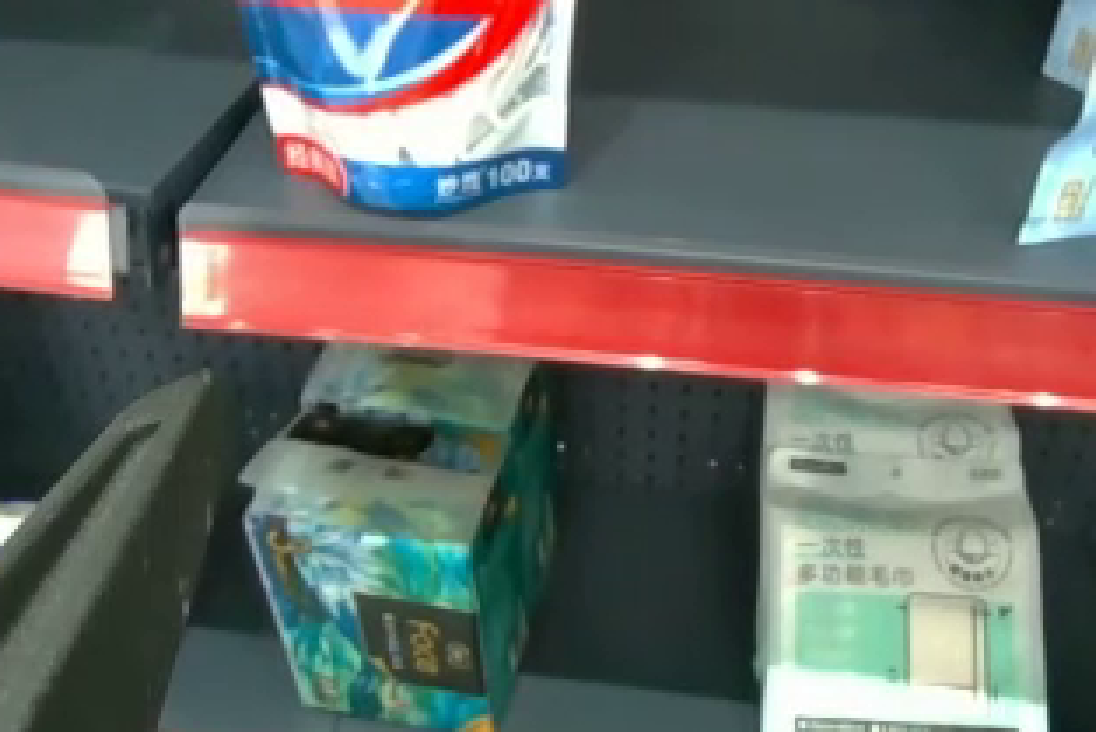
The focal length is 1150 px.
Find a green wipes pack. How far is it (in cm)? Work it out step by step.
Position in the image: (898, 632)
Endpoints: (760, 605), (1036, 614)
Size in the image = √((1036 − 760)² + (614 − 605)²) = 276 px
Physical size ≈ 16.6 cm
Distance from the camera = focal length × physical size / size in the image = 1150 × 16.6 / 276 = 69.2 cm
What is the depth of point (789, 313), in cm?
43.6
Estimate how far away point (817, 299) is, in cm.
43.3
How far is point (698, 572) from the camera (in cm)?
82.8
